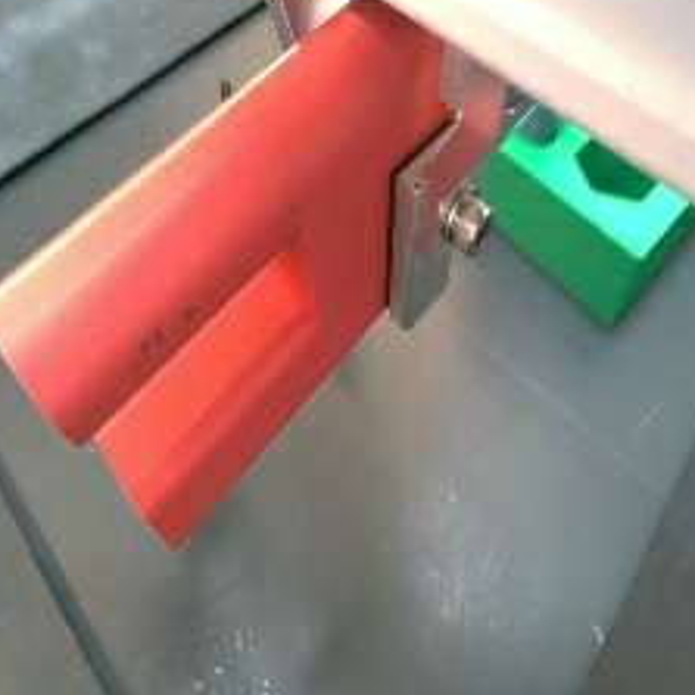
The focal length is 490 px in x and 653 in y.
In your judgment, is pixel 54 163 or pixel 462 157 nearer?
pixel 462 157

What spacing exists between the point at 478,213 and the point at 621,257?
0.211 meters

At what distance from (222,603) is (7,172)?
351 mm

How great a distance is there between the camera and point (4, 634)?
225mm

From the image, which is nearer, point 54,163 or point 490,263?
point 490,263

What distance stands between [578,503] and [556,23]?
0.241 meters

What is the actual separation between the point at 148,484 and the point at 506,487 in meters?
0.214

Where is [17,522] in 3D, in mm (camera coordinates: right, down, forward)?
(-190, 75, 279)

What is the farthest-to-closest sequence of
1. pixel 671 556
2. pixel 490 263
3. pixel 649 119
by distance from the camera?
pixel 490 263, pixel 671 556, pixel 649 119

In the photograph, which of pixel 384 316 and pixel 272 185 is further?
pixel 384 316

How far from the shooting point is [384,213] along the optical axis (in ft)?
0.397

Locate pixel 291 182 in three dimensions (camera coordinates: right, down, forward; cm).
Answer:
(-1.1, -2.4, 9.6)

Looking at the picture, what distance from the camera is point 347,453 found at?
285 millimetres

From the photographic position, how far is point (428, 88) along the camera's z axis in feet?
0.376

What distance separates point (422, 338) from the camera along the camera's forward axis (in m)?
0.319

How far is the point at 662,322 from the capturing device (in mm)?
312

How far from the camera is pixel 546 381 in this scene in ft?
0.976

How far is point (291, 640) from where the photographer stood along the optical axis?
0.241m

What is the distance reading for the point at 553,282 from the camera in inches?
13.10

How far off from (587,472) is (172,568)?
0.232 metres

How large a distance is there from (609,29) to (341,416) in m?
0.247

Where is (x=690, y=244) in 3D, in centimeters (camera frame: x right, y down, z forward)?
(24.4, -5.5, 34.0)

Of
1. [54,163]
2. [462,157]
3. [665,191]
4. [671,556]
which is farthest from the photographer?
[54,163]
